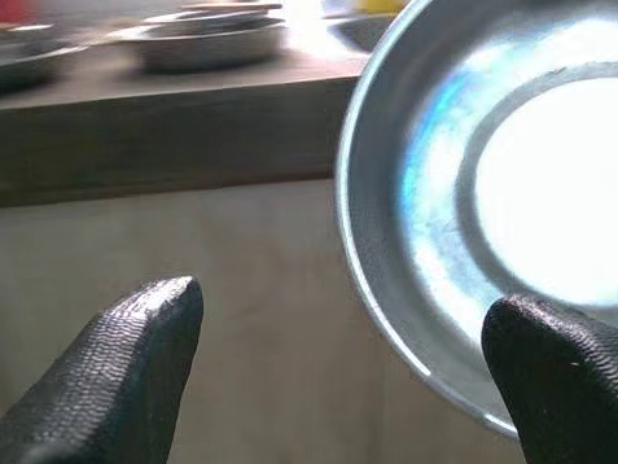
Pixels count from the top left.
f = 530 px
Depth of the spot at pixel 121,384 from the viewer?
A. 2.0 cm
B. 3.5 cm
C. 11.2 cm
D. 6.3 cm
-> D
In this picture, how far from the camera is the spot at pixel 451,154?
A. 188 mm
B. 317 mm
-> A
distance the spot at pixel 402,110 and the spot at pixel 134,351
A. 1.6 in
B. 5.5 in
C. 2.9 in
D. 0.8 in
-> B
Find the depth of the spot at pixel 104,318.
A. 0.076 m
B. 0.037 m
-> A
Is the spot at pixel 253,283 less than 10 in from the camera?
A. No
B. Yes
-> A
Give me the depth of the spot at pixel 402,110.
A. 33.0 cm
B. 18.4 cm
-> B
